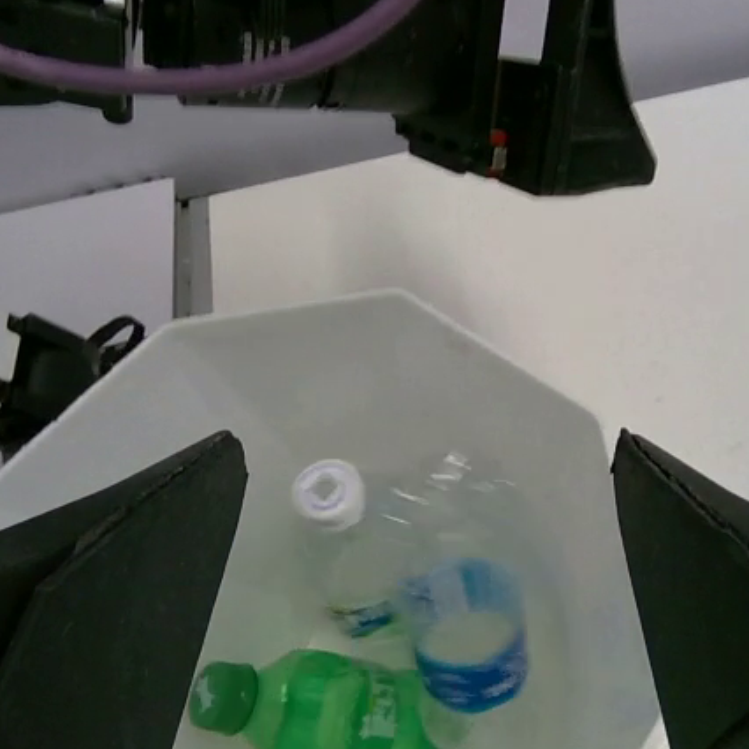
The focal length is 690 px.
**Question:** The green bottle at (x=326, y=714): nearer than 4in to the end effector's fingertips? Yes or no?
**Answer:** no

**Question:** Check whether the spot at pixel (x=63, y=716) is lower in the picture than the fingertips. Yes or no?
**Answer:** yes

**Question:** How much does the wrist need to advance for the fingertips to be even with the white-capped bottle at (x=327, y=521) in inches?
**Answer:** 2.3in

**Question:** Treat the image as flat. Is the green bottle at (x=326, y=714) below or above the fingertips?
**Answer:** below

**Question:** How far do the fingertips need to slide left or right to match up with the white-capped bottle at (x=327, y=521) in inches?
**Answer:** left: 2.0in

